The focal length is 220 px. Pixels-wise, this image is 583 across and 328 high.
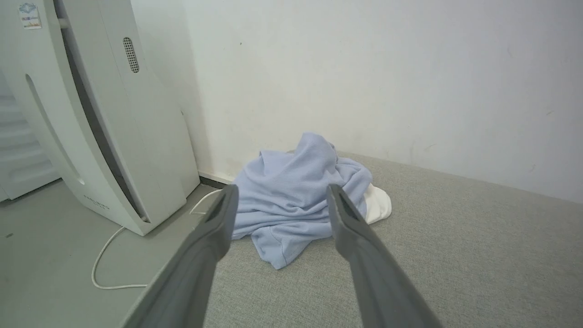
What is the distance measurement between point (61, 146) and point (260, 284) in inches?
32.04

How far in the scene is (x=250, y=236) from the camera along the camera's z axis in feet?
0.981

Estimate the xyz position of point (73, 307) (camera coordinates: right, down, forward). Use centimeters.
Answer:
(-60.1, 41.5, 59.4)

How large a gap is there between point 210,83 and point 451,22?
2.292 ft

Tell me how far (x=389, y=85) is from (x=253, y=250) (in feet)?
1.627

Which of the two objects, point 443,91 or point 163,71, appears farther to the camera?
point 163,71

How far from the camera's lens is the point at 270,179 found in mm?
285

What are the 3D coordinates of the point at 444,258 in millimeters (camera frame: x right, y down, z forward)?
(175, 113, 249)

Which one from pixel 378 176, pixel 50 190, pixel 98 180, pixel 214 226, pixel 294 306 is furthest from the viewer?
pixel 50 190

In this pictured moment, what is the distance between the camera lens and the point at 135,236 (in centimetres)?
81.5

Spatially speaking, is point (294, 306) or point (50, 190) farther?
point (50, 190)

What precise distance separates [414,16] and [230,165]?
77.2cm

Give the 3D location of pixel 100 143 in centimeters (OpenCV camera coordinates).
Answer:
(-51.1, -4.0, 60.3)

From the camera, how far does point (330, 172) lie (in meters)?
0.287

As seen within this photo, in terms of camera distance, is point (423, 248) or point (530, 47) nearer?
point (423, 248)

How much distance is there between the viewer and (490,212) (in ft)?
1.041

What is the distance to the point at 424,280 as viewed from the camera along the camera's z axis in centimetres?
22.8

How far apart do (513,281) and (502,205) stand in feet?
0.529

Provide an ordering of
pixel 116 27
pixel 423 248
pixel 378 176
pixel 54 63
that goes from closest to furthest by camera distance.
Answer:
pixel 423 248, pixel 378 176, pixel 54 63, pixel 116 27

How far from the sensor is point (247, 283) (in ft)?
0.796

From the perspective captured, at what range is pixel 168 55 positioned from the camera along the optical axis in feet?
2.652

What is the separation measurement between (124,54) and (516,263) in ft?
2.789

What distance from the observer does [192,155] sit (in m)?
0.969
